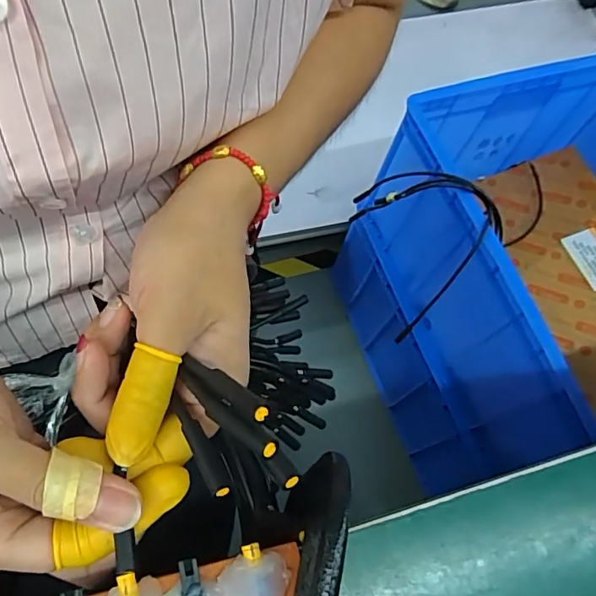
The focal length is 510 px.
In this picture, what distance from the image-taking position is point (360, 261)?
3.254 ft

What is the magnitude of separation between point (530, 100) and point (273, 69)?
703mm

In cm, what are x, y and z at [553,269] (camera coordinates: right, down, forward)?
(37.2, -3.3, 85.8)

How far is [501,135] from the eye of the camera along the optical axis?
35.53 inches

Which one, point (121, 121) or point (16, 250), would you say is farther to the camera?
point (16, 250)

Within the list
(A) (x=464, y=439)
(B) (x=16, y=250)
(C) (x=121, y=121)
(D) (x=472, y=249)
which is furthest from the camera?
(A) (x=464, y=439)

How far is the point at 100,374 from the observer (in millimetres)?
205

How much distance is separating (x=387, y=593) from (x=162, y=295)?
15.4cm

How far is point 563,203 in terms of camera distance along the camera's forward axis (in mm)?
897

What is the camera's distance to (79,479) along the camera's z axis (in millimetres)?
172

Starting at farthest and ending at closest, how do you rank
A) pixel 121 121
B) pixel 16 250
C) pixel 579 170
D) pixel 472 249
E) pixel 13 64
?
1. pixel 579 170
2. pixel 472 249
3. pixel 16 250
4. pixel 121 121
5. pixel 13 64

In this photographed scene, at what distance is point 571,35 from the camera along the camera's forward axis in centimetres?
141.9

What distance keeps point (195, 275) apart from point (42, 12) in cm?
10.9

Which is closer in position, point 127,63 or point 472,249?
point 127,63

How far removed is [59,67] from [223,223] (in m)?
0.087

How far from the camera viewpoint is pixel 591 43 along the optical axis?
141.0 cm

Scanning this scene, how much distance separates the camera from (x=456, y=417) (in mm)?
791

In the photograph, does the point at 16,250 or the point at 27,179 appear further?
the point at 16,250

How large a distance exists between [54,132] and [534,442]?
2.114 feet

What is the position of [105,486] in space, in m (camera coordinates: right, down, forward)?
(-0.073, 0.071, 0.176)

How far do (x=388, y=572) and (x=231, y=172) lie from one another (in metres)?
0.196

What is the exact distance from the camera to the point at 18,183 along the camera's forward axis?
20.7 centimetres

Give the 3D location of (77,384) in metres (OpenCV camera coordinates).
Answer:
(-0.094, 0.037, 0.201)
